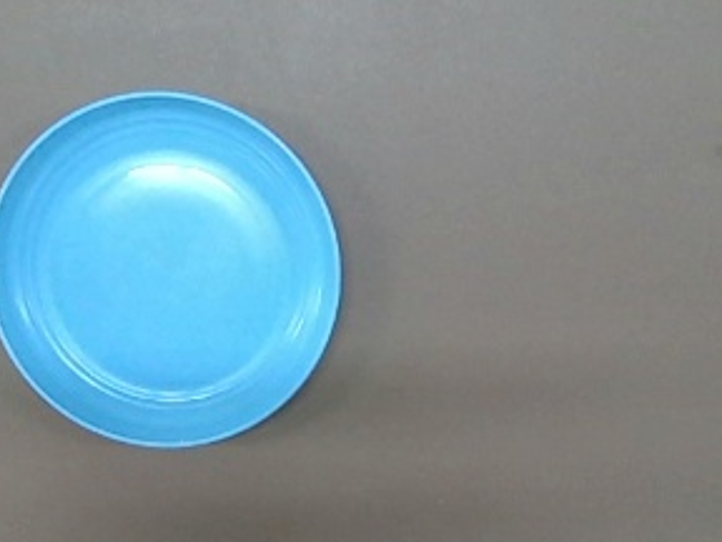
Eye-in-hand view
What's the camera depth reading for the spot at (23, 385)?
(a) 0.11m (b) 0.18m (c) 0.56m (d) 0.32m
c
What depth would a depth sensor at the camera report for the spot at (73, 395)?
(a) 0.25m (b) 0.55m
b
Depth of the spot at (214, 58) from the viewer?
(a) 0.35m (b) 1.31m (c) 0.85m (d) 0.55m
d
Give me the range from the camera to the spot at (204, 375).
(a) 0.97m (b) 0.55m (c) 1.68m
b
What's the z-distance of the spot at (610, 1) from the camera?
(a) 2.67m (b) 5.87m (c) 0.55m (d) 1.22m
c
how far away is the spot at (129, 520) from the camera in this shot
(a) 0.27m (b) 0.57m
b
